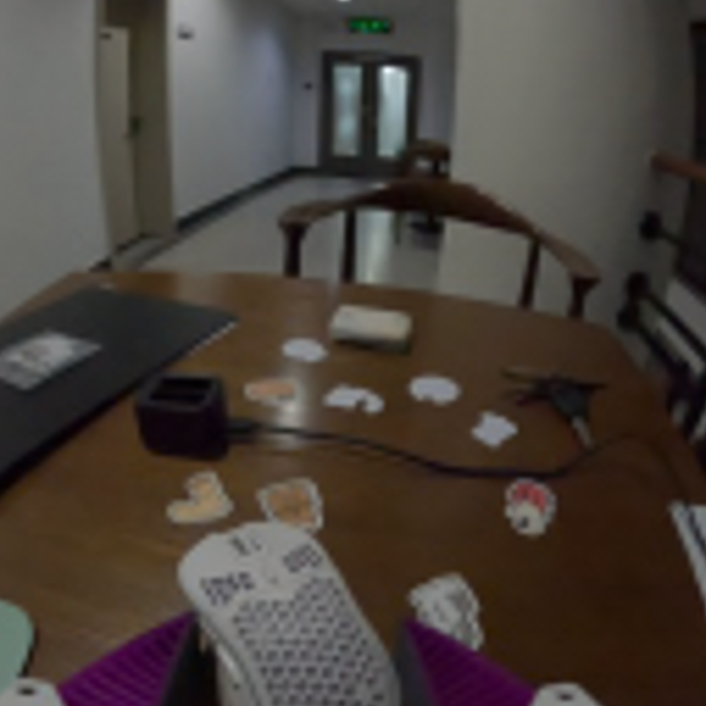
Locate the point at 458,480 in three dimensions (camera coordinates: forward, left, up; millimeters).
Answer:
(493, -114, -130)

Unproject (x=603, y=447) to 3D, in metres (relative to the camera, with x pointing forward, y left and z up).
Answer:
(0.570, -0.332, -0.107)

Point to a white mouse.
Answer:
(297,647)

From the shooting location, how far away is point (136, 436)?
1.717 feet

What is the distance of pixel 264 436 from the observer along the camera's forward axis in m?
0.54

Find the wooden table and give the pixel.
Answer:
(508, 525)

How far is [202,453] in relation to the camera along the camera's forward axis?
0.49 meters

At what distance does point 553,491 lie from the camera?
0.49m

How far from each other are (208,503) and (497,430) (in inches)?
13.97

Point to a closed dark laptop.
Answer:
(36,386)

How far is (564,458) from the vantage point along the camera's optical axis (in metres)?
0.54

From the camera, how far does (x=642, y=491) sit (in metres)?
0.50

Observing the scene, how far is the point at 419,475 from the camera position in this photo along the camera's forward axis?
1.631 ft

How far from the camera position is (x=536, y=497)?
0.48m
